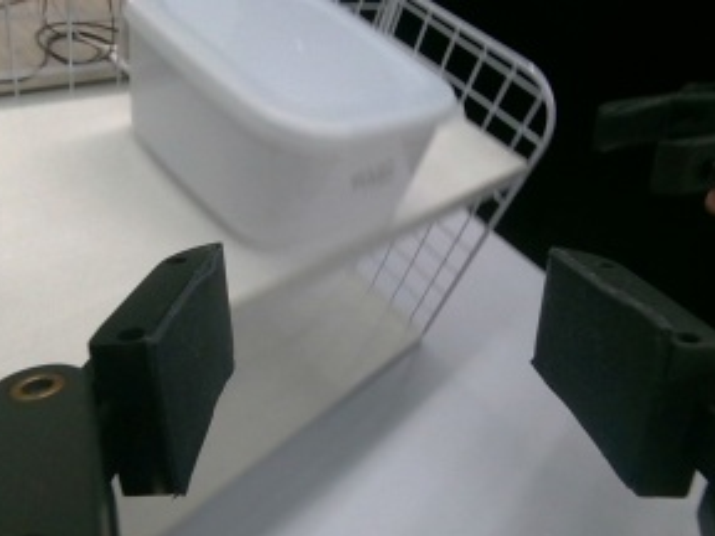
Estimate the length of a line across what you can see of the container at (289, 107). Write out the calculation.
Actual size: about 14.5 cm
Edge pixels: (132, 124), (438, 124)
Size in pixels = 438 - 132 = 306 px
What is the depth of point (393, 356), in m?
0.462
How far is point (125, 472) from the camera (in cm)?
8.0
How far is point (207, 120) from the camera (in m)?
0.221
